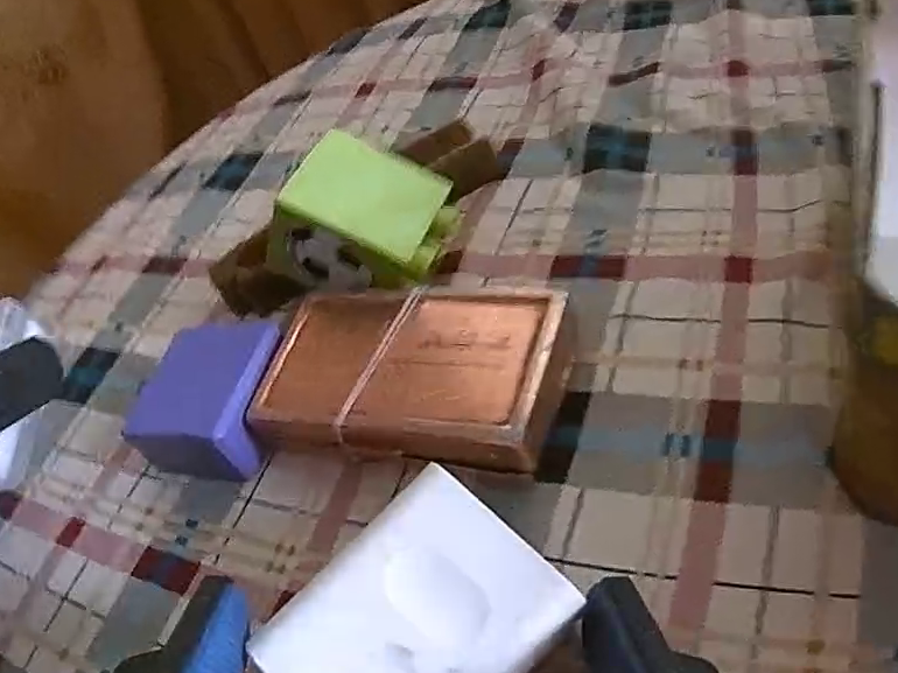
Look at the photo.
width of the green block near 360,215? (Unit: meters) -> 0.043 m.
What is the distance between the camera and the green block near 360,215? (Unit: meters) -> 0.175 m.
Which is the closer of the two, the purple block near 186,426 or the copper case near 464,384? -> The copper case.
